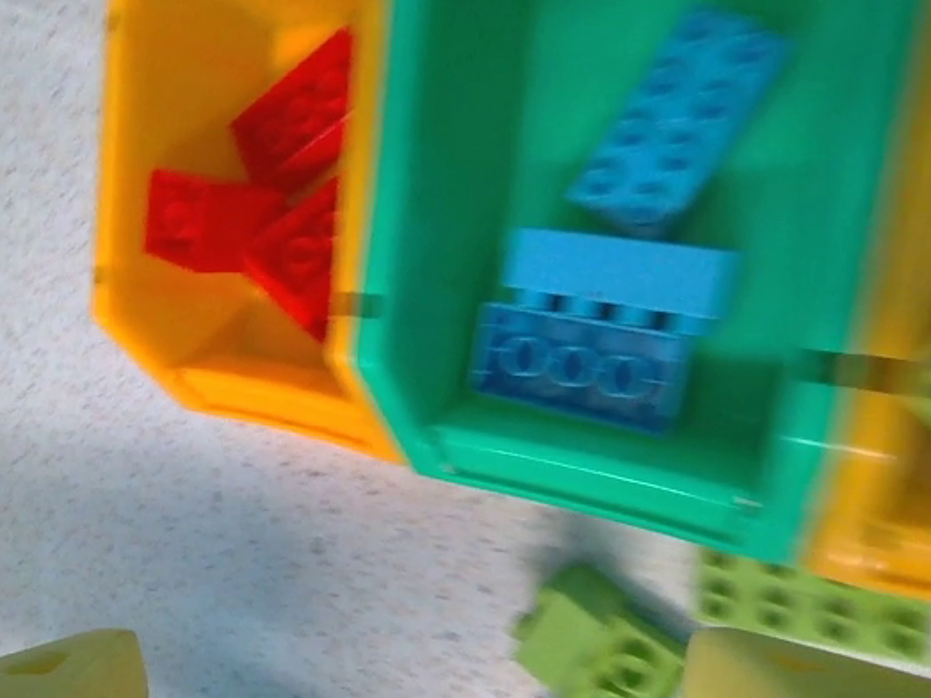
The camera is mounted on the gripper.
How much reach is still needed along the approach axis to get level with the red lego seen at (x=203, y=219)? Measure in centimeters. 17.9 cm.
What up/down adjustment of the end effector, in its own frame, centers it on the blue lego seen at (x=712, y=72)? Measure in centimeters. 7.0 cm up.
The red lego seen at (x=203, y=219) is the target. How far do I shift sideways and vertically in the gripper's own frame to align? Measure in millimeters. 72 mm left / 22 mm up.
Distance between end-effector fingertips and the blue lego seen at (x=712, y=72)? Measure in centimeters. 18.6 cm.
